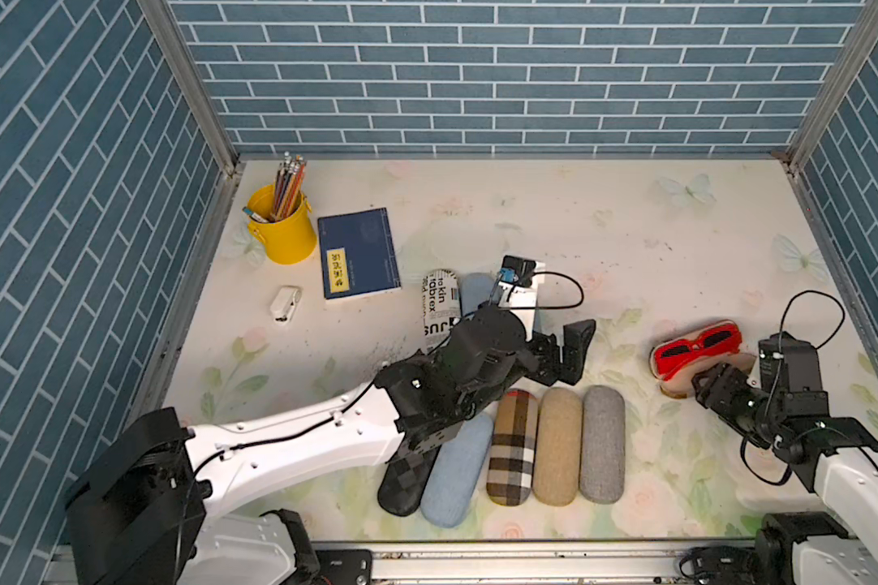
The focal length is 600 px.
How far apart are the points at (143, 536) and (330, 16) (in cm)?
82.1
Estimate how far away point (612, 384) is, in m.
0.93
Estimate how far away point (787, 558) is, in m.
0.65
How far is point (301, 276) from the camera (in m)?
1.05
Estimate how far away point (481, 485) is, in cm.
82.0
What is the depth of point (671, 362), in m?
0.91
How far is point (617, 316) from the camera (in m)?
1.00
